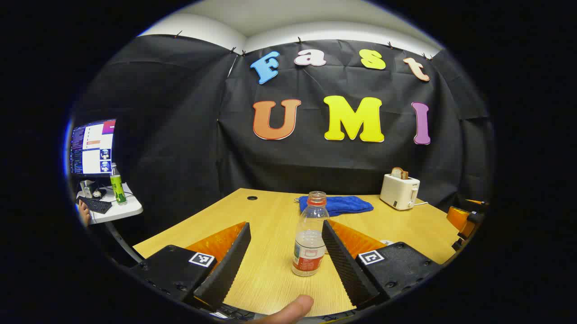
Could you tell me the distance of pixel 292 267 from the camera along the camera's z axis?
0.690 feet

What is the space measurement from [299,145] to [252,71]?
0.714m

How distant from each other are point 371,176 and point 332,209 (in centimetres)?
34.4

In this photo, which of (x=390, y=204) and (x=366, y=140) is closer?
(x=390, y=204)

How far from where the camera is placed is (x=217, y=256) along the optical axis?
2.90 inches

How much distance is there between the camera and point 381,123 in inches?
24.35

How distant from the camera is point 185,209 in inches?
24.43

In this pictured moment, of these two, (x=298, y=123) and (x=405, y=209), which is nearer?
(x=405, y=209)

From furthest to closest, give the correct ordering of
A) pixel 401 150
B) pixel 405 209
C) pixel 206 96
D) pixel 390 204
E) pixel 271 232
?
pixel 206 96, pixel 401 150, pixel 390 204, pixel 405 209, pixel 271 232

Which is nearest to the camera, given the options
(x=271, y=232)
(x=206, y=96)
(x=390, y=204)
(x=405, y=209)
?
(x=271, y=232)

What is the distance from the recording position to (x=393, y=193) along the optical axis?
1.671 ft

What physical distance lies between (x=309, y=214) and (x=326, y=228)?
6.5 cm

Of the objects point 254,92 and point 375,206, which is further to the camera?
point 254,92

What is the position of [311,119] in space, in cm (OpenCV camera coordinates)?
(12.7, -27.3, 73.5)

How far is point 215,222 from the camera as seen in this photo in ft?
1.265

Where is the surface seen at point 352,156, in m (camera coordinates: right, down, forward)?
(0.332, -0.040, 0.683)

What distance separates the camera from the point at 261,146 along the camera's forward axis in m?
0.780

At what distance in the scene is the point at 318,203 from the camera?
0.193m

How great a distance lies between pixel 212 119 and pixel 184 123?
198 millimetres

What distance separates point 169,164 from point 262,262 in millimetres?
676

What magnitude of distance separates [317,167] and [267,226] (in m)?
0.436

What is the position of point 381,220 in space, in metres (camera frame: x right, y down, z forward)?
(0.349, 0.241, 0.412)

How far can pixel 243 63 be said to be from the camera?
80.9cm
